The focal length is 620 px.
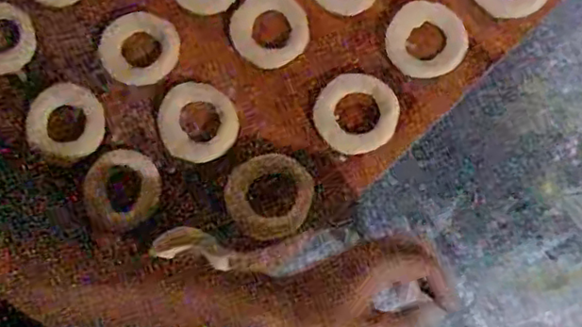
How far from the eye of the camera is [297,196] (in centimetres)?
57.0

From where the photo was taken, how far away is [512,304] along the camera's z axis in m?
0.53

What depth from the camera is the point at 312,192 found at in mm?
569

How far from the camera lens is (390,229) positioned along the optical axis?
1.807 feet

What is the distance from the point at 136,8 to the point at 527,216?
16.67 inches

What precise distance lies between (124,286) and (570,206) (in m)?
0.40

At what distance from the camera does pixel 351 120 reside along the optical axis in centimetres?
57.2

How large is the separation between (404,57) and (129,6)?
10.97 inches

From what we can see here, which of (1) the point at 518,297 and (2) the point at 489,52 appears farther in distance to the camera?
(2) the point at 489,52

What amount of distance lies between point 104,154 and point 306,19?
0.758ft

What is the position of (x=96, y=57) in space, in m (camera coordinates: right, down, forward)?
(-0.191, -0.104, 0.611)

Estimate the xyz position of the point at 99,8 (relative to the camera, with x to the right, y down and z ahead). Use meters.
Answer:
(-0.196, -0.158, 0.635)

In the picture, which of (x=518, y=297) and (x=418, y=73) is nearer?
(x=518, y=297)

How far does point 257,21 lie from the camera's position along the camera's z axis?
0.60m

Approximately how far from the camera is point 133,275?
21.71 inches

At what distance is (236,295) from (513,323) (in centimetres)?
24.3

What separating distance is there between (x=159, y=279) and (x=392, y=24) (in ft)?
1.05

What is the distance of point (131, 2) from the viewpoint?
0.63 metres

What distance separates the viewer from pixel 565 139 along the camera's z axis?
0.56 m

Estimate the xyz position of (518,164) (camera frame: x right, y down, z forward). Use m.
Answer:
(0.206, 0.001, 0.553)
